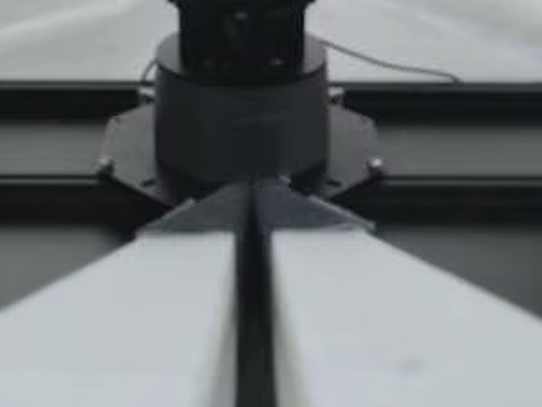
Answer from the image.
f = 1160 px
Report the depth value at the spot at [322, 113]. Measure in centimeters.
About 79.6 centimeters from the camera.

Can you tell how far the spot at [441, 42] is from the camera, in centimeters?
It's roughly 102.2 centimeters from the lens.

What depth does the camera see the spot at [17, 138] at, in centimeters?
Around 89.6 centimeters.

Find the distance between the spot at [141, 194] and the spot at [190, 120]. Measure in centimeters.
approx 5.9 centimeters

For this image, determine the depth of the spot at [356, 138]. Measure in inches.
The depth is 33.0 inches.

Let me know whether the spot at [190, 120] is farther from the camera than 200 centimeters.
no

